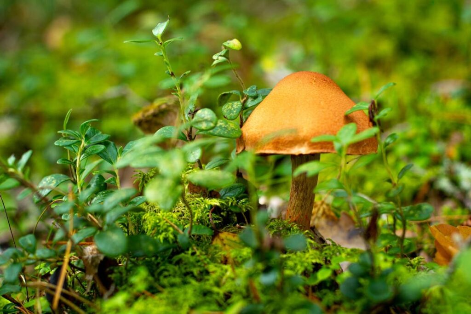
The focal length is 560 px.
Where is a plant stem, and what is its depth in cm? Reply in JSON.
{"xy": [397, 197], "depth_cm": 22.3}
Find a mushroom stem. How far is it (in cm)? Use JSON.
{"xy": [301, 192], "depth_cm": 25.6}
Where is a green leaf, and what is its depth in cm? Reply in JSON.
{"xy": [211, 178], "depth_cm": 19.5}
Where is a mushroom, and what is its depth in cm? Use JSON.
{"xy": [297, 129], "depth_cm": 22.0}
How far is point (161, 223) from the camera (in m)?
0.229
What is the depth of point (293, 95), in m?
0.232
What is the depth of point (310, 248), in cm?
23.2
